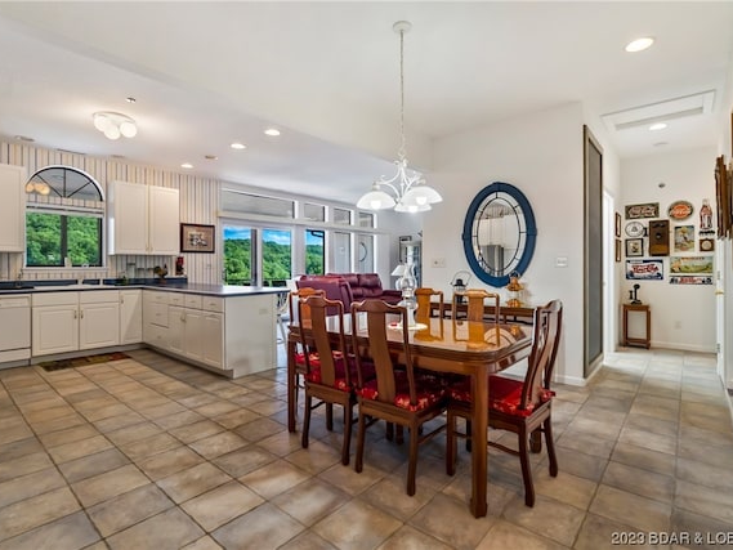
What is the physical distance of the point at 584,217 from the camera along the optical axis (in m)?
3.74

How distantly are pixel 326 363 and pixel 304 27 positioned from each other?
7.23 feet

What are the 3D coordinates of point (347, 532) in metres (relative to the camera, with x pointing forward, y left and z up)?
(1.72, 0.08, -1.14)

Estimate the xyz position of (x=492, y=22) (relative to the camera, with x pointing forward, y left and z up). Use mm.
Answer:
(2496, -818, 1631)

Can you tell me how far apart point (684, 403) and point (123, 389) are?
5053 mm

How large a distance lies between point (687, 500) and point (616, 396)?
1.69 m

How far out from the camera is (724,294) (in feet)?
11.2

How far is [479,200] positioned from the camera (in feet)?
14.4

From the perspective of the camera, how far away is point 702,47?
279 centimetres

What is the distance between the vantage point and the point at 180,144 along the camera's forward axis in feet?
16.3

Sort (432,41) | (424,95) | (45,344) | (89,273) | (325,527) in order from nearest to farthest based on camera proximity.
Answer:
(325,527) → (432,41) → (424,95) → (45,344) → (89,273)

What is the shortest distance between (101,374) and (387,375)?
374 centimetres

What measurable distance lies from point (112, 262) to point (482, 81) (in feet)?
18.4

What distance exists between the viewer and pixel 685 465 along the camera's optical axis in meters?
2.27

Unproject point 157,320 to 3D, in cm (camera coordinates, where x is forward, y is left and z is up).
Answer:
(513, 273, -59)

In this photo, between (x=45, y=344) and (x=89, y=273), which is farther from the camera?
(x=89, y=273)

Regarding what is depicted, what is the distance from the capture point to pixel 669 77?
326 cm

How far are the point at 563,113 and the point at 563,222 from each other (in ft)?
3.49

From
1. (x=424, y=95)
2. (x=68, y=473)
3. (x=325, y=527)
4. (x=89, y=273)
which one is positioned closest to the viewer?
(x=325, y=527)

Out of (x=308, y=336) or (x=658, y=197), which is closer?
(x=308, y=336)

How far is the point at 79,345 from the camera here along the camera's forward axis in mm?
4952

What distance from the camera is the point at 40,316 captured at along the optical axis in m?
4.64

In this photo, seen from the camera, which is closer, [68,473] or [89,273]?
[68,473]
